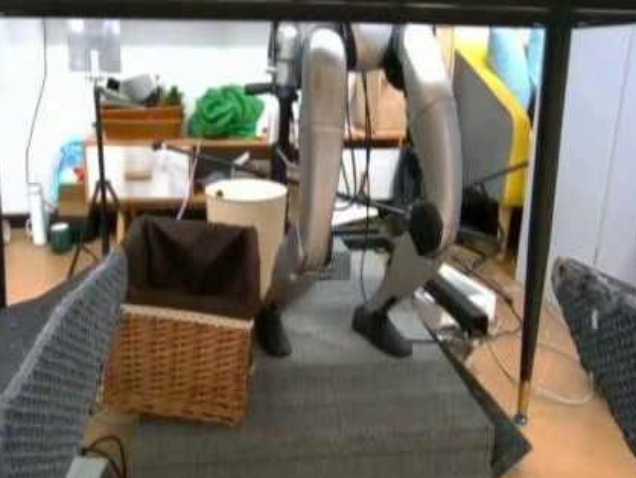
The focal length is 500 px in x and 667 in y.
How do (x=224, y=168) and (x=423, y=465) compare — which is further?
(x=224, y=168)

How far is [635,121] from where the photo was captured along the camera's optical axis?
1514mm

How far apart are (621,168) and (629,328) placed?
1.71 m

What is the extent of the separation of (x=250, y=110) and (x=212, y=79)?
0.31 meters

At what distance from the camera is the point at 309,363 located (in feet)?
4.03

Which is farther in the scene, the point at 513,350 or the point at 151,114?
the point at 151,114

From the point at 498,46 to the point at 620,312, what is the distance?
100.12 inches

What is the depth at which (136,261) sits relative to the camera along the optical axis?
1.14m

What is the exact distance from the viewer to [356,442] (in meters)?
1.00

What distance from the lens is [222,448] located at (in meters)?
0.96

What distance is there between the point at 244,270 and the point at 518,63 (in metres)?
1.73

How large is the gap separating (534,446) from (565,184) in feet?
2.80

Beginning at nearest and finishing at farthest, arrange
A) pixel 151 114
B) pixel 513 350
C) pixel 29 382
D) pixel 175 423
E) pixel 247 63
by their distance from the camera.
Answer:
pixel 29 382
pixel 175 423
pixel 513 350
pixel 151 114
pixel 247 63

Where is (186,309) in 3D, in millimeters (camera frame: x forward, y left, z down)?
(946, 258, 103)

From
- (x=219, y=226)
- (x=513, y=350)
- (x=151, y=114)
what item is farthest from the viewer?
(x=151, y=114)

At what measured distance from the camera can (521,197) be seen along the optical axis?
85.83 inches

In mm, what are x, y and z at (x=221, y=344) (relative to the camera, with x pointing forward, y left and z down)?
(974, 194, 158)

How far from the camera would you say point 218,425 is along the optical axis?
3.308 ft

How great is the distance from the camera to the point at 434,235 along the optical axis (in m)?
1.15

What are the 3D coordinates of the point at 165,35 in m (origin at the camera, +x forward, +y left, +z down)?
(2.402, 0.757, -0.755)

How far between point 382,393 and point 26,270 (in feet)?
5.29

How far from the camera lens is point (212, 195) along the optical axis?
139.5 centimetres

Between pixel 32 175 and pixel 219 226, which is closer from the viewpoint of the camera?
pixel 219 226
